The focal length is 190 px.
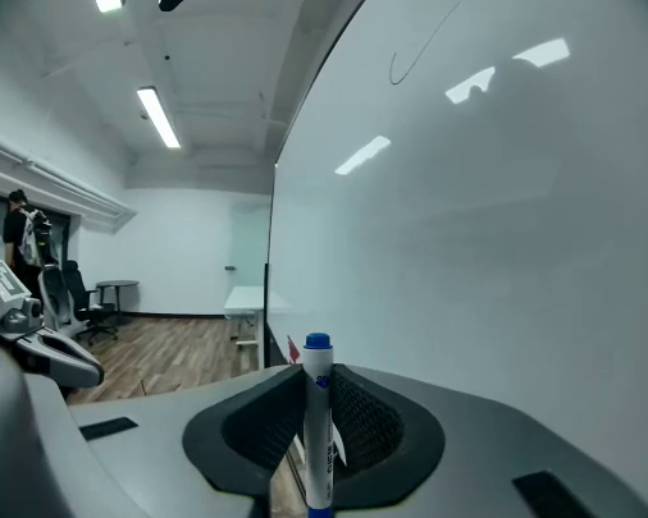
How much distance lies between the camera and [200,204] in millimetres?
3093

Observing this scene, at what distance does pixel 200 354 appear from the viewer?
1872 mm

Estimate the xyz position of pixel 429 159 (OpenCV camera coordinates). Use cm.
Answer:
(8.9, -8.6, 14.3)

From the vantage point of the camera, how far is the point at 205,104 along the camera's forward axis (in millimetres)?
2066

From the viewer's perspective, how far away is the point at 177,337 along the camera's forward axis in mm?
2202

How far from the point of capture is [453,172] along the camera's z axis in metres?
0.123

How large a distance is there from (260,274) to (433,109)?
3526 mm

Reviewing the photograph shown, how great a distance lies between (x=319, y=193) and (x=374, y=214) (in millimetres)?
197

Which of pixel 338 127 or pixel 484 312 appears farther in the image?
pixel 338 127

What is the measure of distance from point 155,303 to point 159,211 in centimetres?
163.9

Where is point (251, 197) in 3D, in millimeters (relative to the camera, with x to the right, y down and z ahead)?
(-1349, -1157, 3424)

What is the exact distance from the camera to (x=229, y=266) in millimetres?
3214

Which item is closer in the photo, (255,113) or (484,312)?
(484,312)

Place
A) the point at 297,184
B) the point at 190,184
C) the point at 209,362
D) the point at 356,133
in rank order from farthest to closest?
the point at 190,184
the point at 209,362
the point at 297,184
the point at 356,133

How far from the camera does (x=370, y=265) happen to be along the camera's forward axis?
214 mm

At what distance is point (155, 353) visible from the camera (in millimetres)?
1673

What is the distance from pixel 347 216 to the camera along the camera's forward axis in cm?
26.8

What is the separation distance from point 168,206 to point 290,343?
148.73 inches

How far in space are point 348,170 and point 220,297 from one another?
351.9 centimetres

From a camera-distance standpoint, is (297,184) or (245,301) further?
(245,301)

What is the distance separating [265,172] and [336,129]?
3.713m

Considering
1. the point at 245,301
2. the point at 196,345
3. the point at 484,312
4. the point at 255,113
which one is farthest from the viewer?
the point at 255,113

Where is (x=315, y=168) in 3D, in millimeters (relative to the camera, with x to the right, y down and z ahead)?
(-19, -204, 411)
